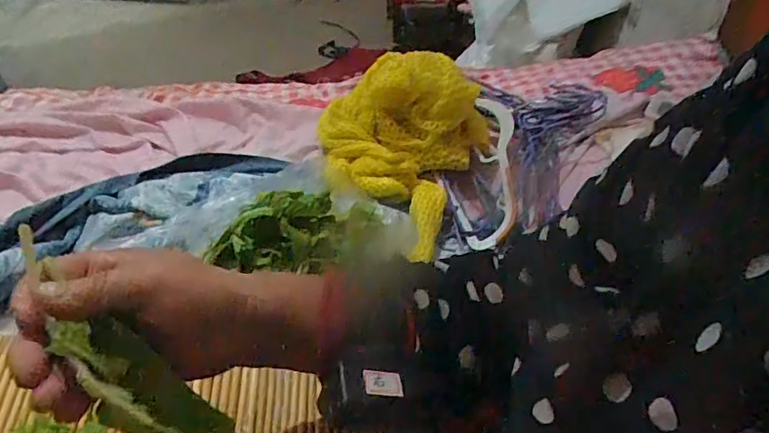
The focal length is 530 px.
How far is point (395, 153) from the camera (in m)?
0.63
